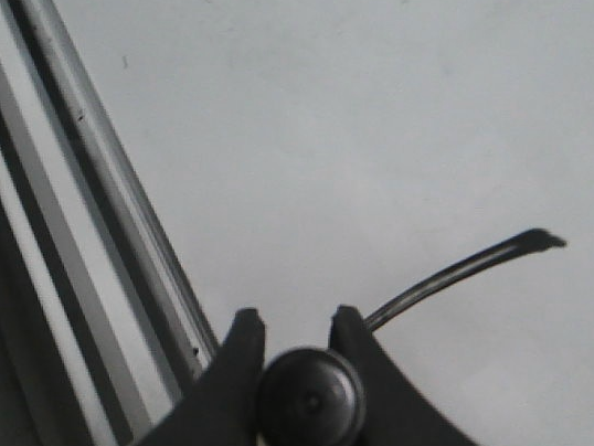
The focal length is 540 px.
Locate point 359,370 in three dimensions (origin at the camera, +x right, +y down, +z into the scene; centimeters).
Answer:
(1.0, 2.3, 8.7)

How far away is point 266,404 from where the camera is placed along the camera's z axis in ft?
0.25

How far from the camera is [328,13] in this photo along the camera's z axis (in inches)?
10.40

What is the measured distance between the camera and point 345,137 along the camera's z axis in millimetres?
248

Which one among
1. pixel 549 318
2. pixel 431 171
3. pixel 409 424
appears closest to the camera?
pixel 409 424

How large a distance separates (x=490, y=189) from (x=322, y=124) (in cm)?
8.2

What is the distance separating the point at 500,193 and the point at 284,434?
0.562ft

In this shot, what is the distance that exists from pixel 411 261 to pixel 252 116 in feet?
0.35

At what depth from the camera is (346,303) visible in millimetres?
237

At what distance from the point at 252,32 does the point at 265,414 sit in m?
0.24

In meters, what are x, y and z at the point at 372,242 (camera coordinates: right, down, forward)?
(0.033, 0.008, 0.236)

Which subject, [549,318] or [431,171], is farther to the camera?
[431,171]

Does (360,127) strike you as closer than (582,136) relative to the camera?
No

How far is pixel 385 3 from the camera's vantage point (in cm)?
25.5

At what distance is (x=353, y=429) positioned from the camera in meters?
0.07

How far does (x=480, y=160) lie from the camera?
22.4cm

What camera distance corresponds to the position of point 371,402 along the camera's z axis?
0.08 m

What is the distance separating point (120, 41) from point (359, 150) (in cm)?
16.2

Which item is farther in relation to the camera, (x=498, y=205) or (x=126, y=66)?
(x=126, y=66)

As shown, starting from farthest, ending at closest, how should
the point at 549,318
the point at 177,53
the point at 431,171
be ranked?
the point at 177,53 → the point at 431,171 → the point at 549,318

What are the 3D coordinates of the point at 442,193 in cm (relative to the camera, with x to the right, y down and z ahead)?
(6.1, -1.2, 22.7)

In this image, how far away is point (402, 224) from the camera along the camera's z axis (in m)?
0.23
